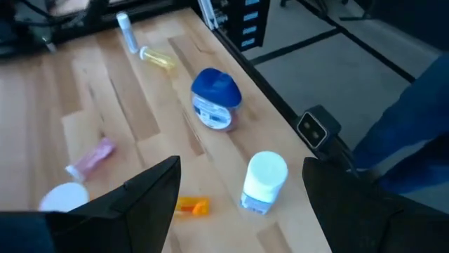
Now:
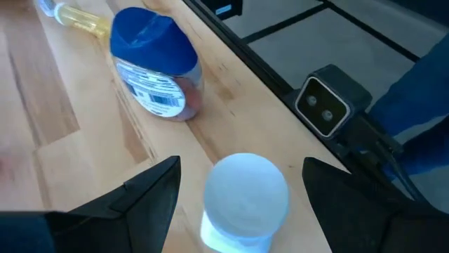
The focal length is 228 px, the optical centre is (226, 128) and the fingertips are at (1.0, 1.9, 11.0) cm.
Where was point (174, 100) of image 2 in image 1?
[224, 120]
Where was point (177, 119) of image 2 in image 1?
[222, 130]
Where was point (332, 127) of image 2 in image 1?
[318, 142]
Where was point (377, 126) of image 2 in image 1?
[343, 143]
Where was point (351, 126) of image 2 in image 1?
[330, 143]
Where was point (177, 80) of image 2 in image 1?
[230, 109]
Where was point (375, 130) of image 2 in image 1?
[342, 146]
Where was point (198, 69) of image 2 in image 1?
[241, 103]
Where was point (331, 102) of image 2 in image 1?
[317, 127]
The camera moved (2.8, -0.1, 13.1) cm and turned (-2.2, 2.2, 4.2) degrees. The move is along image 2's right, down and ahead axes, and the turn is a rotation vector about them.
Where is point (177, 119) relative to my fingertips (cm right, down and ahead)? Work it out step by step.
In image 1: (222, 130)
Lens distortion: small
With the camera's turn undone = (222, 130) rotated by (2.2, -2.2, -4.2) degrees = (213, 122)
Disparity in x = 213 - 177 = 36 px
Pixels from centre = 213 - 226 = -13 px
Depth = (focal length · move right - pixels from centre · move ahead) / disparity = (228 · 2.8 - (-13) · 13.1) / 36 = (638.4 - (-170.3)) / 36 = 808.7 / 36 = 22.5 cm
Right of the camera = (x - centre x) · depth / focal length = (177 - 226) · 22.5 / 228 = -4.8 cm
Down from the camera = (y - centre y) · depth / focal length = (119 - 128) · 22.5 / 228 = -0.9 cm
Offset = (right, down, depth) - fingertips = (-4.8, -0.9, 22.5) - (1.0, 1.9, 11.0) = (-5.8, -2.8, 11.5) cm
Is that point where the fingertips would close? no
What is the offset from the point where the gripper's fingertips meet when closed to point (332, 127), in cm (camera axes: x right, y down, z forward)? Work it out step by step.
In image 1: (318, 142)
Lens distortion: small
With the camera's turn undone = (318, 142) rotated by (2.2, -2.2, -4.2) degrees = (308, 127)
Disparity in x = 308 - 332 = -24 px
Pixels from centre = 308 - 226 = 82 px
Depth = (focal length · move right - pixels from centre · move ahead) / disparity = (228 · 2.8 - 82 · 13.1) / (-24) = (638.4 - 1074.2) / (-24) = -435.8 / (-24) = 18.2 cm
Right of the camera = (x - centre x) · depth / focal length = (332 - 226) · 18.2 / 228 = 8.5 cm
Down from the camera = (y - centre y) · depth / focal length = (127 - 128) · 18.2 / 228 = -0.1 cm
Offset = (right, down, depth) - fingertips = (8.5, -0.1, 18.2) - (1.0, 1.9, 11.0) = (7.5, -2.0, 7.2) cm
Is that point where the fingertips would close? no
